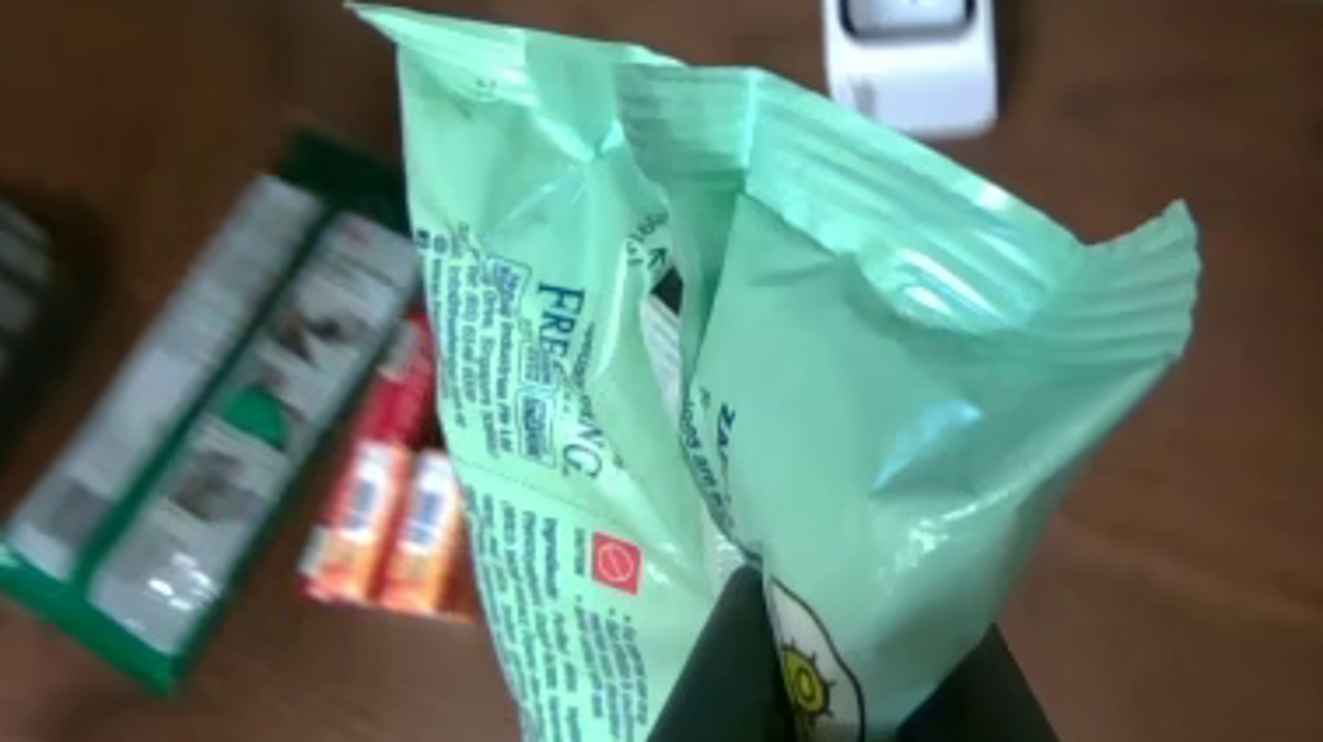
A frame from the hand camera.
the green packet located at (120, 547) span: 29.5 cm
